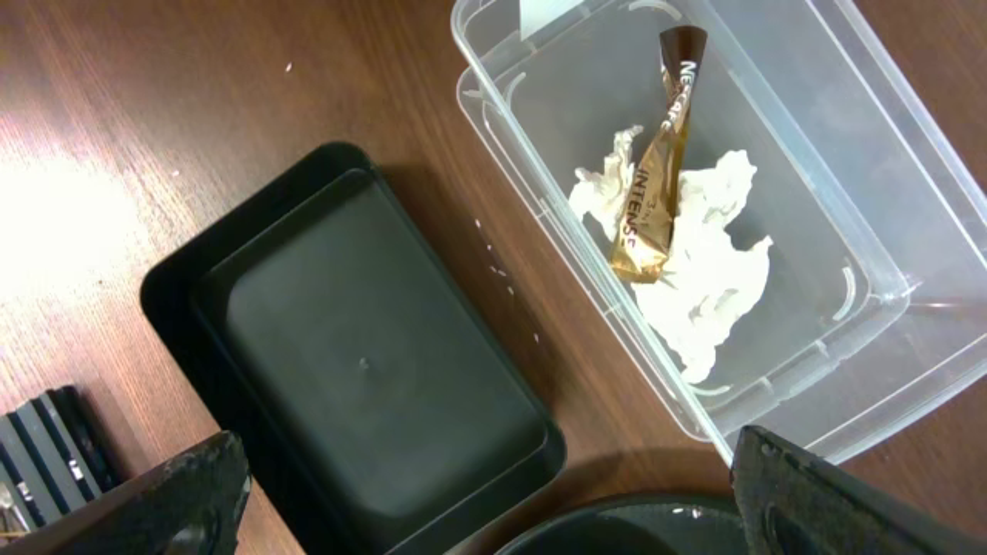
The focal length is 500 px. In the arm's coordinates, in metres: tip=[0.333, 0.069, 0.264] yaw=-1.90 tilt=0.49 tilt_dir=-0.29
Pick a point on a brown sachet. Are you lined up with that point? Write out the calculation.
Brown sachet: at (642, 244)
Spot straight below the gripper: (499, 339)
Offset right in the image: about 0.094 m
Offset up in the image: about 0.066 m
Image right, in the arm's axes = (cos(yaw), sin(yaw)) = (cos(-1.90), sin(-1.90)) = (-0.323, -0.946)
Image up, in the arm's axes = (-sin(yaw), cos(yaw)) = (0.946, -0.323)
Move = offset right * image right + offset up * image up = 0.094 * (-0.323, -0.946) + 0.066 * (0.946, -0.323) = (0.032, -0.110) m
Goal = tip + move = (0.333, 0.069) + (0.032, -0.110) = (0.365, -0.041) m
Distance to move = sqrt(0.032^2 + (-0.110)^2) = 0.115 m
Lined up (within 0.02 m)? 0.115 >= 0.02, so no
